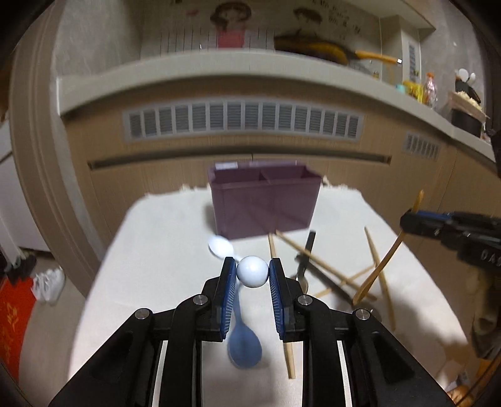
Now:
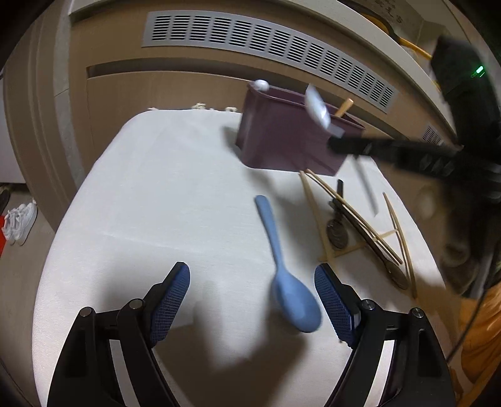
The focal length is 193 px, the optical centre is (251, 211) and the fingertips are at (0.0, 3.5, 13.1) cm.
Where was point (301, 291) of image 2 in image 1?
[250, 337]
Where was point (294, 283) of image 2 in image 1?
[247, 332]
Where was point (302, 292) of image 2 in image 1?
[251, 338]
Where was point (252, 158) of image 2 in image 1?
[225, 231]
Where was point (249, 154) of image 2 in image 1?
[221, 229]
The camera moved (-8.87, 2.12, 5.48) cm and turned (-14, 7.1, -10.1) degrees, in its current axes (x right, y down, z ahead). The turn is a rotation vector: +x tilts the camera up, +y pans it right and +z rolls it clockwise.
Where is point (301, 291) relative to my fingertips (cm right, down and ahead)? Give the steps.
Same point in image 1: (250, 337)
Lens distortion: too large to triangulate
Depth by eye ~ 14.8 cm
Right of the camera ~ 4.2 cm
Down from the camera ~ 6.8 cm
Offset = (right, down, depth) - fingertips = (4.2, 6.8, 14.8) - (0.0, 3.5, 13.1) = (4.2, 3.3, 1.7) cm
Between the fingers? no
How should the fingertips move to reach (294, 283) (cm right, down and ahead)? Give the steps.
Same point in image 1: (247, 332)
Lens distortion: too large to triangulate
Depth by eye ~ 15.5 cm
Right of the camera ~ 3.7 cm
Down from the camera ~ 6.2 cm
Offset = (right, down, depth) - fingertips = (3.7, 6.2, 15.5) - (0.0, 3.5, 13.1) = (3.7, 2.7, 2.4) cm
Between the fingers? no
